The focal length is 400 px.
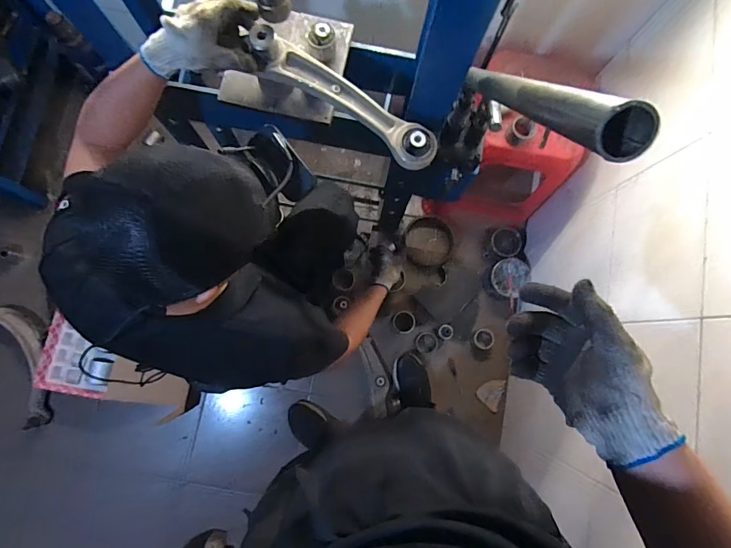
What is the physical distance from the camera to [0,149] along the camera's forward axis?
3.715 ft

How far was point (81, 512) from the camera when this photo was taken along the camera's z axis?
1.33m

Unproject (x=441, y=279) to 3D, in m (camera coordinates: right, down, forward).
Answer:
(0.247, 0.018, 1.319)

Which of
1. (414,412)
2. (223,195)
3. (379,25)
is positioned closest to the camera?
(223,195)

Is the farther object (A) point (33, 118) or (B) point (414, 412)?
(A) point (33, 118)

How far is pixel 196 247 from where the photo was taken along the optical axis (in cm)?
44.2

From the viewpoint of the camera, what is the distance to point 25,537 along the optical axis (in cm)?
130.5

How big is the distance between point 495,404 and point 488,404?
0.073 feet

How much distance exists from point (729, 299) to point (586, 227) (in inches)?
16.82

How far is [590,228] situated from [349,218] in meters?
0.60

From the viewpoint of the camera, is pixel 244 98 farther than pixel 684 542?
Yes

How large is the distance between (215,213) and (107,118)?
36.2 centimetres

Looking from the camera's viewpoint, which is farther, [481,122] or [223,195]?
[481,122]

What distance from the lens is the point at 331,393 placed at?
1243mm

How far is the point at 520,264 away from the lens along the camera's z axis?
4.107 ft

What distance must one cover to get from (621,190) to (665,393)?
0.45m

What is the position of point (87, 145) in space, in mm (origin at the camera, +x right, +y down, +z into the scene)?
(-451, -209, 657)

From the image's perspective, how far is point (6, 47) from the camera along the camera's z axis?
3.737 ft

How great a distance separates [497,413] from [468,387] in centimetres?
11.1

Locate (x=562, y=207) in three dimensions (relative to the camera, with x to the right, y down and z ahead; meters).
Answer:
(0.546, -0.186, 1.123)

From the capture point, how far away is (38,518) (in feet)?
4.37

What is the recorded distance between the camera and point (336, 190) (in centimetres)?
106.7

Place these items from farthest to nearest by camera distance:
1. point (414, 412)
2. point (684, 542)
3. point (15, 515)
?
point (15, 515), point (414, 412), point (684, 542)
